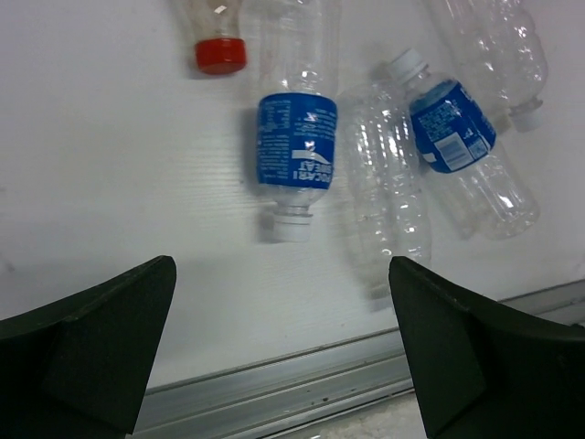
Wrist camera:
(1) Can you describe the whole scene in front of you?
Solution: Several plastic bottles lie on a pale, flat surface, some with blue labels and some without, and one at the top edge has a red cap. A grey, metallic-looking edge runs along the bottom of the view. Two black gripper fingers reach in from the lower left and lower right.
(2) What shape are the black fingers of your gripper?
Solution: They are broad and angular, like wedges.
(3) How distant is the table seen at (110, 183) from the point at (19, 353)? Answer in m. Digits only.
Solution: 0.232
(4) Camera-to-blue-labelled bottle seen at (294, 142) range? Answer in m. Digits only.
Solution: 0.264
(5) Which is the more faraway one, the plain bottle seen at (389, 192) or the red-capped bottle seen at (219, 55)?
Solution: plain bottle
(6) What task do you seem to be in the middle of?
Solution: I seem to be picking up or sorting plastic bottles.
